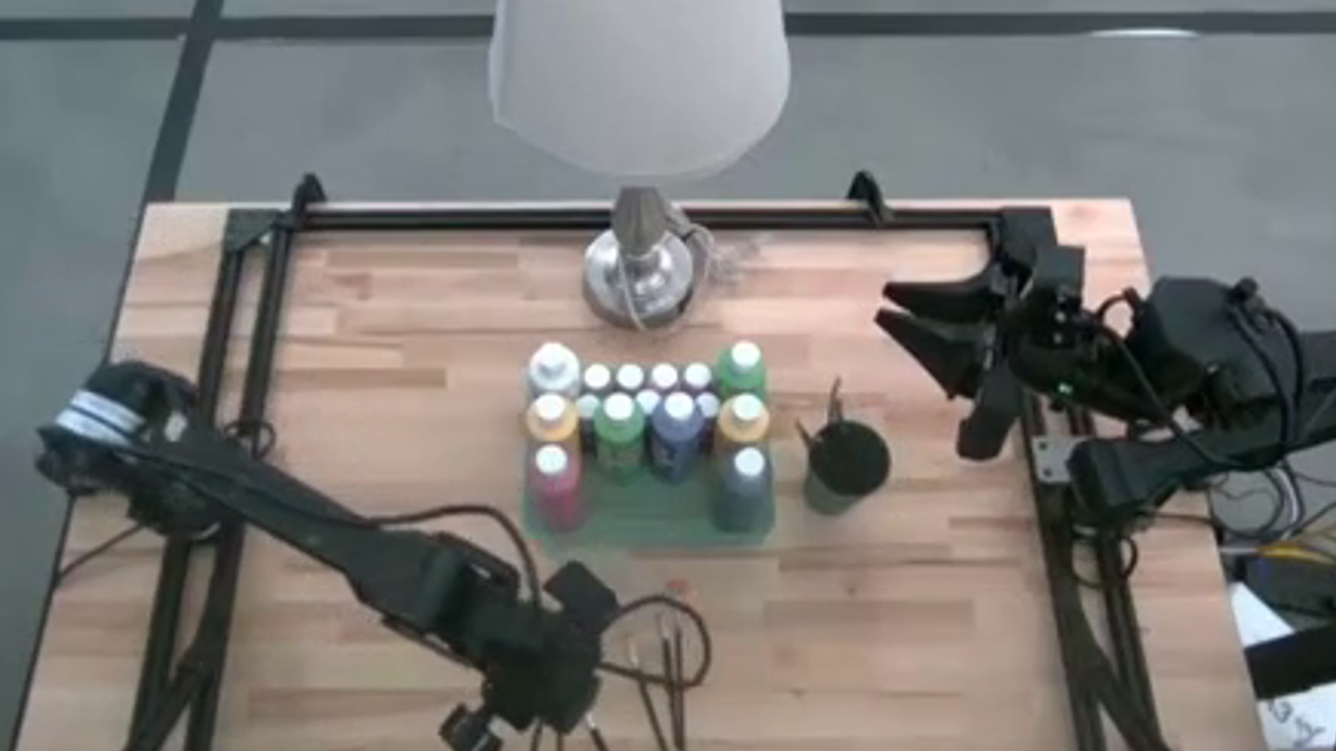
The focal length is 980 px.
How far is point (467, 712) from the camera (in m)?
0.818
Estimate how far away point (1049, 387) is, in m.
0.676
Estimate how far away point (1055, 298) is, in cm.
62.1
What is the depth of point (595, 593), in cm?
84.0
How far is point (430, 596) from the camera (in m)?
0.698
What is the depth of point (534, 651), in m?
0.695
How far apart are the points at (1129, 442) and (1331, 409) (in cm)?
15.5
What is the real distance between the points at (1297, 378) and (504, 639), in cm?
58.2
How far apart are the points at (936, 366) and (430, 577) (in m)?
0.391
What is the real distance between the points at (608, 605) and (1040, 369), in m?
0.399
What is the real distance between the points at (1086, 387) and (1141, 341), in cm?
5.6
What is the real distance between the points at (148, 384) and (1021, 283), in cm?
64.0
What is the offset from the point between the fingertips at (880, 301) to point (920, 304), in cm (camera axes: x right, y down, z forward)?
3.2, 0.2, 0.8
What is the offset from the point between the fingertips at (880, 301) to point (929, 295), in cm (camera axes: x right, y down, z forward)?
3.6, -0.5, 0.0
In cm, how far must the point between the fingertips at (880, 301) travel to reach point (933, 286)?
4.0
